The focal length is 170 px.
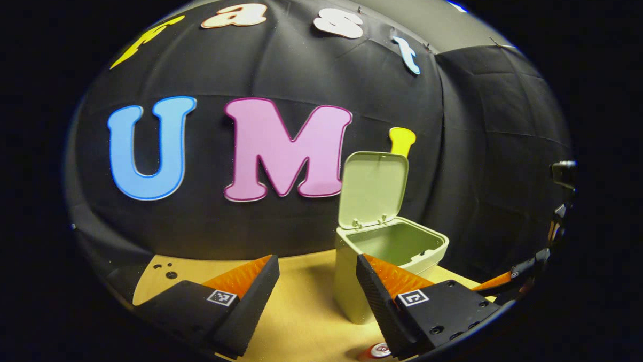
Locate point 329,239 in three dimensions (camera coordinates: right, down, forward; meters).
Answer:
(0.032, 0.243, 0.594)

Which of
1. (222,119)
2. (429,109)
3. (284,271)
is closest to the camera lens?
(222,119)

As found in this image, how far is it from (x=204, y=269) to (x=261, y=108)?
64.8 centimetres

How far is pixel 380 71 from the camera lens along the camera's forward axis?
500 millimetres

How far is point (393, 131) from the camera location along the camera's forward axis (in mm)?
575

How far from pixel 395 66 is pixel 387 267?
2.649 ft

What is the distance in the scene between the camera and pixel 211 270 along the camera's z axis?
44.7cm

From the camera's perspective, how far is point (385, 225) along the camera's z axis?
1.335ft

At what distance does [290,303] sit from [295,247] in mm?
232

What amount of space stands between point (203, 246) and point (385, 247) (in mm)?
578

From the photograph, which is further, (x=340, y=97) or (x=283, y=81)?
(x=340, y=97)

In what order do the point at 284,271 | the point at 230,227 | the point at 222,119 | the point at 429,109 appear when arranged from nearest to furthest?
the point at 222,119 → the point at 230,227 → the point at 284,271 → the point at 429,109

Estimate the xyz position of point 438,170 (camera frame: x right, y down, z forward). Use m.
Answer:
(0.644, -0.066, 0.783)

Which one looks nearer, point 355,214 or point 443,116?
point 355,214

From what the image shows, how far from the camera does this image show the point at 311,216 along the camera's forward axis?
52.6 cm

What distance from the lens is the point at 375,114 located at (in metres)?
0.53

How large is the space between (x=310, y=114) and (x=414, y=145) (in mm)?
488

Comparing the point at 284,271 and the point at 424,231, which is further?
the point at 284,271

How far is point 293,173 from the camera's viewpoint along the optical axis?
45.9 centimetres

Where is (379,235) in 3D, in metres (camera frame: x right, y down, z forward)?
(0.158, 0.167, 0.424)

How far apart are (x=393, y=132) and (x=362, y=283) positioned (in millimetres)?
599

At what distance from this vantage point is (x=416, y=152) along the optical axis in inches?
26.18

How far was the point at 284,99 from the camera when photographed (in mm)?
396
